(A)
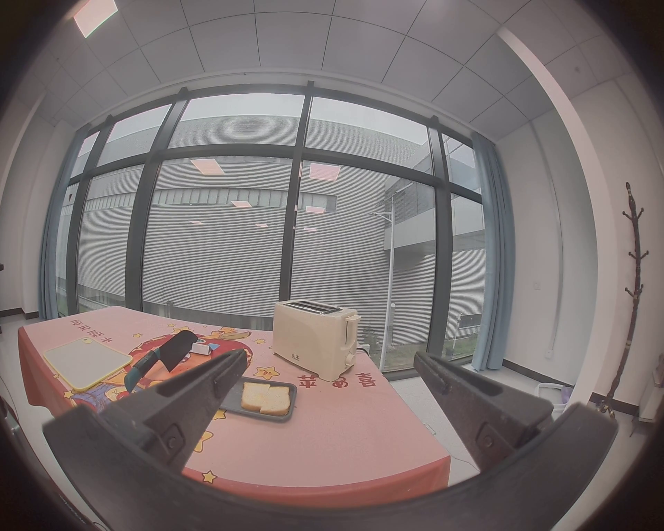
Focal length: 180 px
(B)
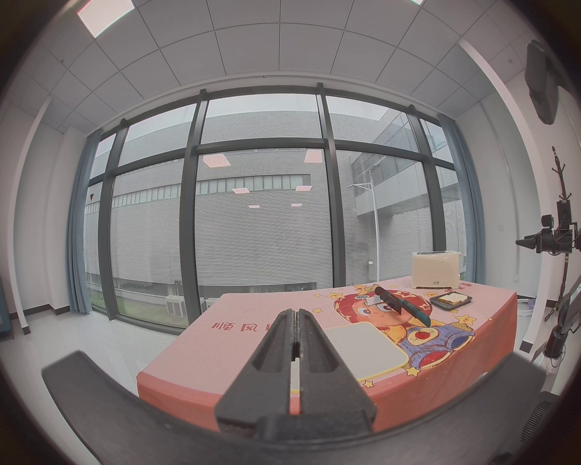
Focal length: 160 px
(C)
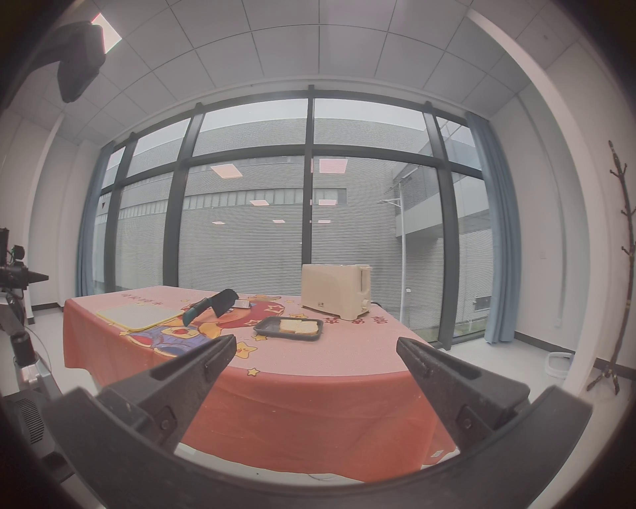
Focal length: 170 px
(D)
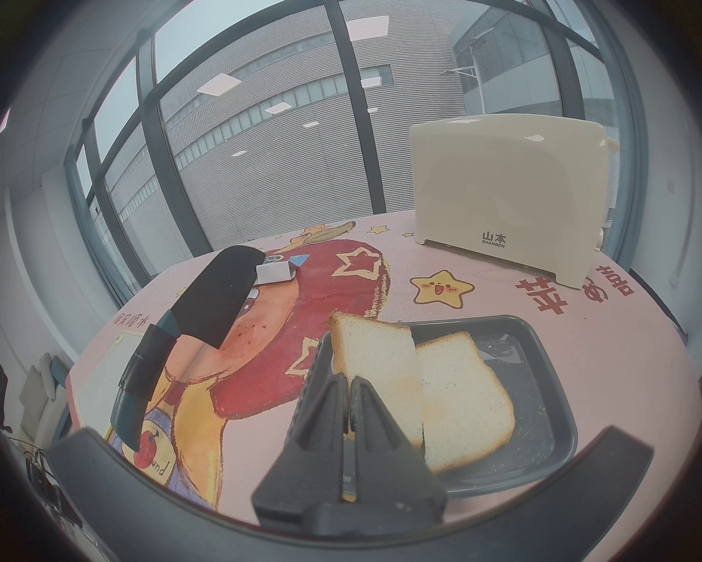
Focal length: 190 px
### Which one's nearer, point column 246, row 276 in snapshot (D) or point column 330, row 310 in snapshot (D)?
point column 330, row 310 in snapshot (D)

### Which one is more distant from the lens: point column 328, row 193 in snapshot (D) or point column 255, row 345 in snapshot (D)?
point column 328, row 193 in snapshot (D)

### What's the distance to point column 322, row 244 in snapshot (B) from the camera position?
~1.52 m

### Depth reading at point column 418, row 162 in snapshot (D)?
~0.21 m

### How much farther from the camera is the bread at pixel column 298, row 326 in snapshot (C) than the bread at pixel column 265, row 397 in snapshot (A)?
0.11 m

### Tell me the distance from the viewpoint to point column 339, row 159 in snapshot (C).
~1.53 m

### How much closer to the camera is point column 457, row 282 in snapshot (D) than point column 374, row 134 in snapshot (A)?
1.33 m

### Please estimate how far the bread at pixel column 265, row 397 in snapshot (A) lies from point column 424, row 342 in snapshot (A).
~1.76 m

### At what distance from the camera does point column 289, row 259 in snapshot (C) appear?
~1.56 m

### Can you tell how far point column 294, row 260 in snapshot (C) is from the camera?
~1.55 m

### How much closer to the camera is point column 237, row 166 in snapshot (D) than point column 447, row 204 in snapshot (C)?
0.41 m

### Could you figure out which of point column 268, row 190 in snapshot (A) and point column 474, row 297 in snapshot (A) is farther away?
point column 474, row 297 in snapshot (A)

